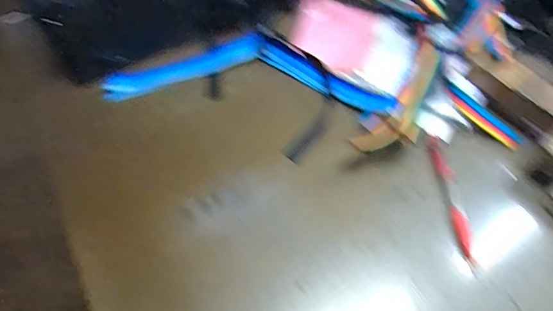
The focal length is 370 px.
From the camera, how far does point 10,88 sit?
452mm

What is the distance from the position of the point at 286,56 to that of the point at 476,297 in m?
0.31

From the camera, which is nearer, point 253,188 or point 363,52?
point 253,188

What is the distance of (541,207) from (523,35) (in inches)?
8.87

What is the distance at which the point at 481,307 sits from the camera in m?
0.30

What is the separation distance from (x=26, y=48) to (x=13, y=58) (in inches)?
0.84

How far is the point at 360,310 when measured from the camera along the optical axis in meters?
0.31

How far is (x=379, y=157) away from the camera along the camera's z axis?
36.3 cm

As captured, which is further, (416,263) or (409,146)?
(409,146)

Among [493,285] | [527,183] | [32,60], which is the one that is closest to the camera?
[493,285]

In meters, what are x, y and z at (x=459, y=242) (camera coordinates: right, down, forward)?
(0.162, 0.077, 0.325)

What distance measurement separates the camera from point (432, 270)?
315 millimetres

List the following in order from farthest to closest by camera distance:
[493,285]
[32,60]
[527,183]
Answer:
1. [32,60]
2. [527,183]
3. [493,285]

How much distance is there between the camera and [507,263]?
31.4cm

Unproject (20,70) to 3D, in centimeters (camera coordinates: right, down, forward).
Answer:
(-30.3, -10.1, 43.5)

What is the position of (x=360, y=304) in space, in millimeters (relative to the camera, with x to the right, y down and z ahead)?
(71, 125, 310)

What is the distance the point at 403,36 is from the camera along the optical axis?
1.428 feet

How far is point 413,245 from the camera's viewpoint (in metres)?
0.33

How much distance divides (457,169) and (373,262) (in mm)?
123

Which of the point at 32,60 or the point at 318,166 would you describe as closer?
the point at 318,166

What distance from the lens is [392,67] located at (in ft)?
1.36

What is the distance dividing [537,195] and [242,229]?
272 millimetres

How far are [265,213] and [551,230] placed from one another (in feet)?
0.83
